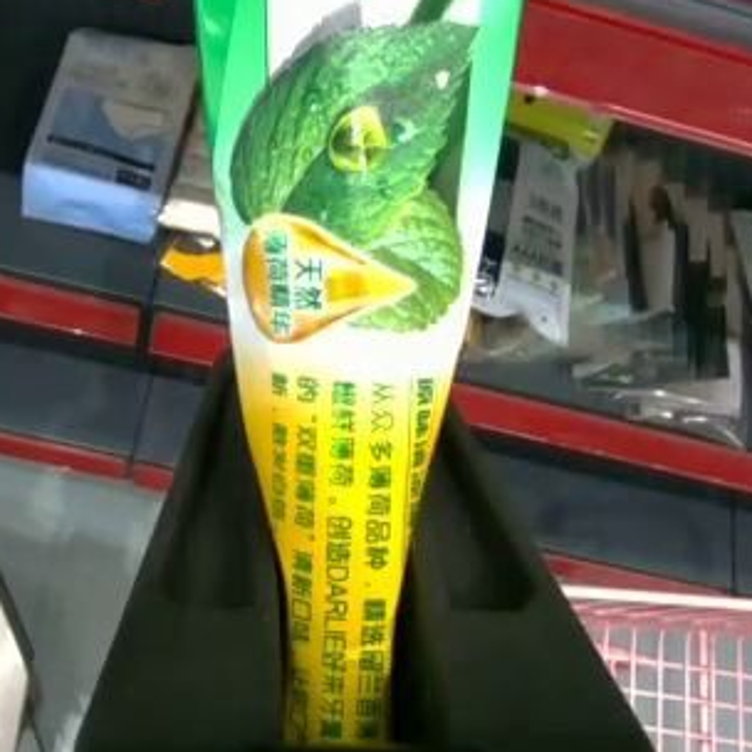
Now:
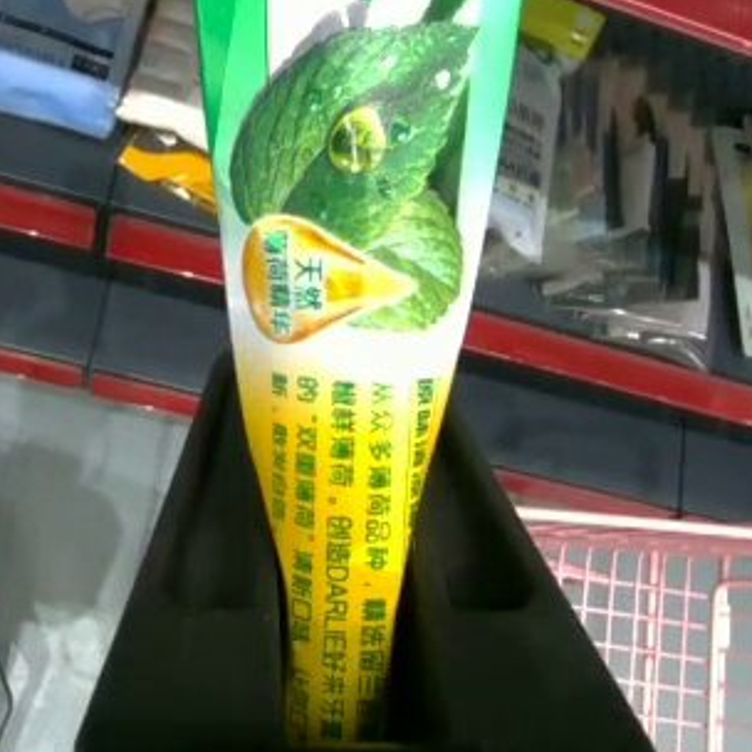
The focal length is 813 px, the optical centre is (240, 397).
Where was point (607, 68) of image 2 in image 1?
[622, 160]
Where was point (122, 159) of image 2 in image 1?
[164, 261]
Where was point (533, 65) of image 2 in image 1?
[549, 161]
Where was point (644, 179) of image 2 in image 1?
[665, 262]
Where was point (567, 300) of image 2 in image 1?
[598, 382]
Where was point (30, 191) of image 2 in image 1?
[79, 294]
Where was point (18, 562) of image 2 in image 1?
[65, 655]
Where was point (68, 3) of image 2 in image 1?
[113, 123]
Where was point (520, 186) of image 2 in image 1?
[543, 275]
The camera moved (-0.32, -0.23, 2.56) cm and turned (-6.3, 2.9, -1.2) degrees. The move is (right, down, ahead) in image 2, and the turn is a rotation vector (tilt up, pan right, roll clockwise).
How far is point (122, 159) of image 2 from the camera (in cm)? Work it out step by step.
Match in image 1: (164, 261)
Lens distortion: small
Corrected for the turn = (164, 261) rotated by (6.3, -2.9, 1.2) degrees = (124, 164)
Parallax in y = 164 - 159 = 5 px, too small to triangulate
Depth by eye ≈ 68.8 cm
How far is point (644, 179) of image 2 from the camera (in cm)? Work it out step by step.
Match in image 1: (665, 262)
Lens distortion: small
Corrected for the turn = (665, 262) rotated by (6.3, -2.9, 1.2) degrees = (627, 181)
Parallax in x = 627 - 644 = -17 px
Pixels from centre = 627 - 240 = 387 px
Depth = (focal length × move right - pixels from centre × move ahead) / parallax = (813 × (-0.32) - 387 × 2.56) / (-17) = (-260.16 - 990.72) / (-17) = -1250.88 / (-17) = 73.6 cm
